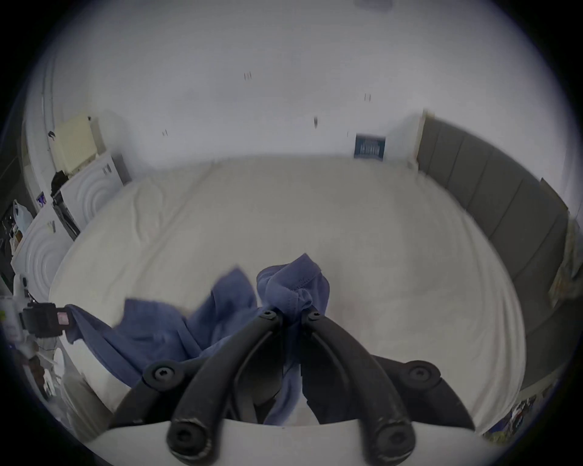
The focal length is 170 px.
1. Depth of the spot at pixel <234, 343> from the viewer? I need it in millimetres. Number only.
66
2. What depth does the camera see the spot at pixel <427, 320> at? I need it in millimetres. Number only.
235
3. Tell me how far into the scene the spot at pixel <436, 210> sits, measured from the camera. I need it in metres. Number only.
0.441
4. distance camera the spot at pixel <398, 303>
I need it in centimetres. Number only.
27.2
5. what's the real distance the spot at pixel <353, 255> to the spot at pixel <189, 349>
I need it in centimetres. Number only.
38.3
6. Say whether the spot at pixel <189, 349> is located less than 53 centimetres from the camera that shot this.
yes
